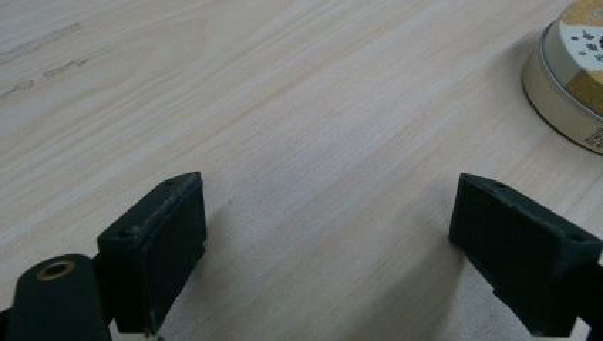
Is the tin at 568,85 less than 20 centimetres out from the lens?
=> Yes
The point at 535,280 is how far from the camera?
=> Close to 6.5 centimetres.
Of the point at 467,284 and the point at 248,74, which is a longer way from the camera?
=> the point at 248,74
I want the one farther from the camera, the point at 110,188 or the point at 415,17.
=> The more distant is the point at 415,17.
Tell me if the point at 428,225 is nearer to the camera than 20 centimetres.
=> Yes
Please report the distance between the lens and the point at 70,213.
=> I'd say 10.8 centimetres.
